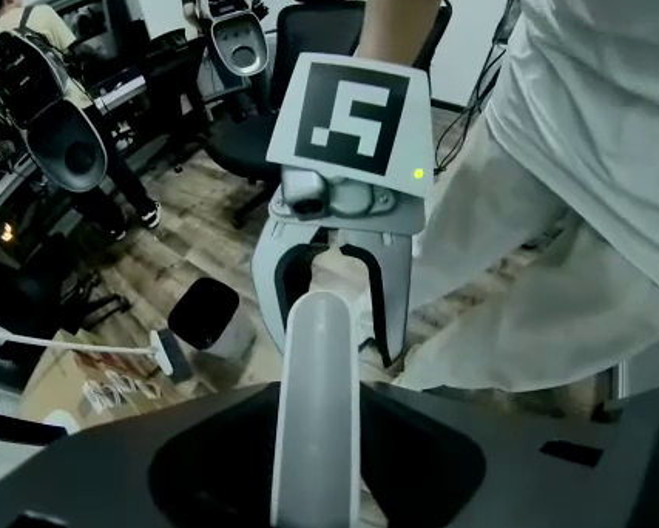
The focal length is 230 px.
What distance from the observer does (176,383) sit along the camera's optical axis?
785 mm

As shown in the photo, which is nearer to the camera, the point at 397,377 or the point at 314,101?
the point at 314,101

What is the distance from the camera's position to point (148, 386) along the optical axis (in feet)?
2.298

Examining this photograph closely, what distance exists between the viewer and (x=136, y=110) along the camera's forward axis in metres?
1.297

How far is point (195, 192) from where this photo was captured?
58.37 inches

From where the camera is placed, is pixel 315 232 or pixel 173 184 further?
pixel 173 184

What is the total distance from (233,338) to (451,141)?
2158mm

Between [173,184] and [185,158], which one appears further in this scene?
[185,158]

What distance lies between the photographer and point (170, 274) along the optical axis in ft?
3.606

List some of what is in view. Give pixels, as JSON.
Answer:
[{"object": "handle", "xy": [321, 382]}]

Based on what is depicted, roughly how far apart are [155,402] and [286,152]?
953 millimetres

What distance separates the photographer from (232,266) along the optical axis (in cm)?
111.1

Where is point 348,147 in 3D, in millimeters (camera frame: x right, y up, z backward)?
(10, 60, -113)

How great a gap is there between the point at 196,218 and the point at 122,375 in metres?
0.991

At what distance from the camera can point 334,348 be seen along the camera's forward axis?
94 mm

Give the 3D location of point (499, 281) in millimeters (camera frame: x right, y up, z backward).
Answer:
(857, -88, -1035)

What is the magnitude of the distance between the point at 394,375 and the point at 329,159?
879 millimetres

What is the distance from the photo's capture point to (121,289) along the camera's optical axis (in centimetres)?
105.4
